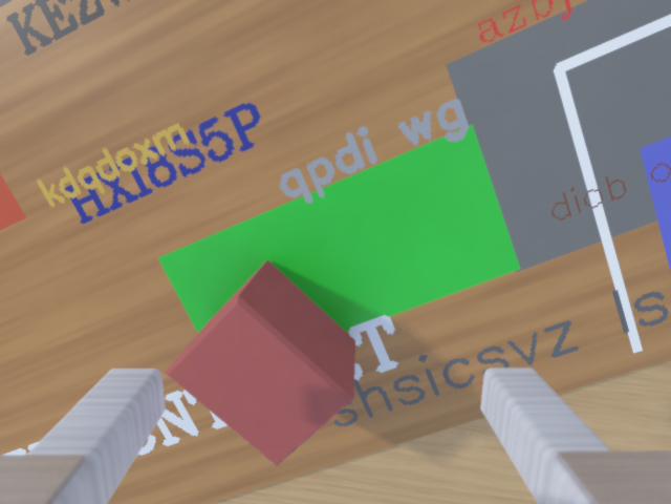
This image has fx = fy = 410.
[request] Estimate the distance from the camera to the spot at pixel column 483, row 434. Report lengths in inches. Number only.
[reply] 7.1
[request] Estimate the distance from the camera to the block at column 269, row 364. Report lengths in inches. Number only.
[reply] 5.0
[request] Estimate the distance from the camera to the spot at pixel column 568, row 365. Report lengths in inches. Number only.
[reply] 6.5
[request] Estimate the distance from the camera to the spot at pixel column 517, row 400. Report lengths in inches. Number only.
[reply] 3.3
[request] Estimate the distance from the camera to the spot at pixel column 51, row 8. Report lengths in inches. Number only.
[reply] 5.7
[request] Estimate the distance from the camera to the spot at pixel column 449, row 387. Report lengths in inches. Number only.
[reply] 6.8
[request] I'd like the distance from the camera to the spot at pixel column 607, row 269. Report lengths in inches. Number only.
[reply] 6.1
